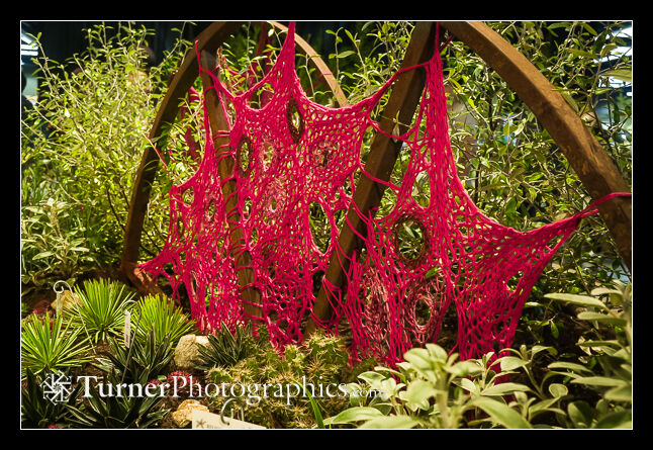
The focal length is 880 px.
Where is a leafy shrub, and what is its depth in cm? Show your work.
Position in the image: (88, 153)
Opposite edges: (58, 274), (122, 23)
Size in the image = sqrt((122 - 58)^2 + (274 - 23)^2) = 259 px
True size ≈ 137.3 cm
Depth = focal length * true size / size in the image = 880 * 137.3 / 259 = 466.5 cm
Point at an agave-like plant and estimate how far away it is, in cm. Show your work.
Position in the image: (116, 411)
Opposite edges: (70, 412), (168, 410)
Size in the image = sqrt((168 - 70)^2 + (412 - 410)^2) = 98 px
True size ≈ 31.1 cm
Depth = focal length * true size / size in the image = 880 * 31.1 / 98 = 279.3 cm
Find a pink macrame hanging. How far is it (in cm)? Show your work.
Position in the image: (318, 177)
Opposite edges: (173, 189), (533, 282)
Size in the image = sqrt((533 - 173)^2 + (282 - 189)^2) = 372 px
True size ≈ 136.3 cm
Depth = focal length * true size / size in the image = 880 * 136.3 / 372 = 322.4 cm
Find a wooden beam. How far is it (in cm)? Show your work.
Position in the image: (377, 162)
Opposite edges: (307, 335), (432, 22)
Size in the image = sqrt((432 - 307)^2 + (335 - 22)^2) = 337 px
True size ≈ 114.7 cm
Depth = focal length * true size / size in the image = 880 * 114.7 / 337 = 299.5 cm
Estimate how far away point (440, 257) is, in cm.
285.2
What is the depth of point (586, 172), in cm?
239.9
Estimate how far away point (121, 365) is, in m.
3.069
